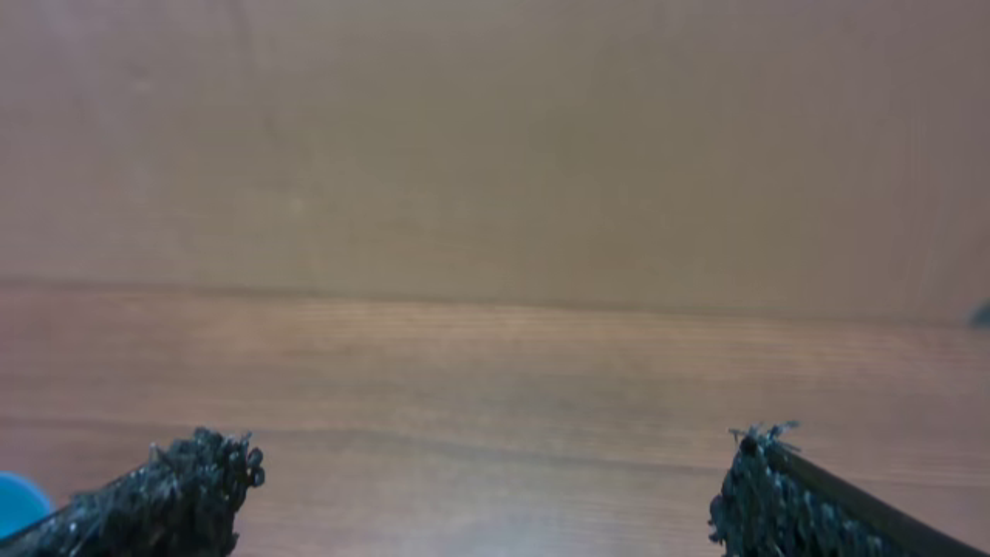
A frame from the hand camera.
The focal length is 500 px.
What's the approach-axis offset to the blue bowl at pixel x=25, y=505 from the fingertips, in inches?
5.0 inches
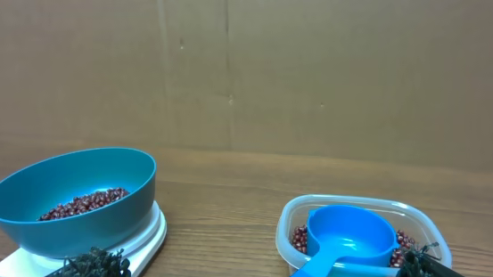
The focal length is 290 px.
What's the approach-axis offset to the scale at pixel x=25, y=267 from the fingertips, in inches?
6.3 inches
